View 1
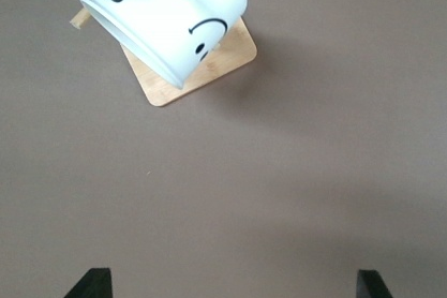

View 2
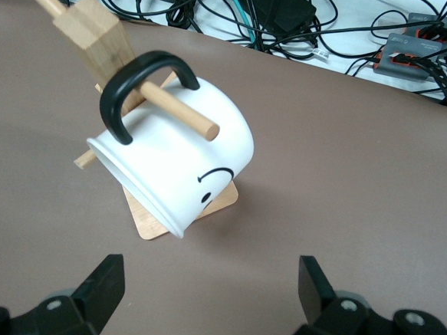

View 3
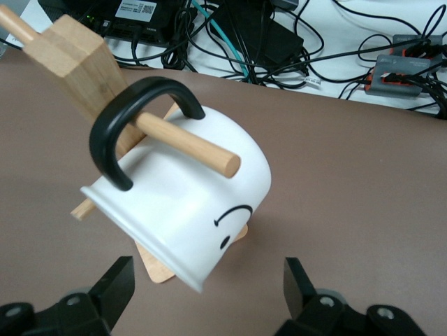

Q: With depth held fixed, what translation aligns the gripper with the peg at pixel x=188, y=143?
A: Left: 0.2 in, up: 3.1 in
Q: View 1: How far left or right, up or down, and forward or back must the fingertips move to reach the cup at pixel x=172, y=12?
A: Left: 1.9 in, up: 5.2 in, forward: 4.6 in
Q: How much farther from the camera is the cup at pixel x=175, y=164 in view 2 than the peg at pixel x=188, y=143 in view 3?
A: 2.7 in
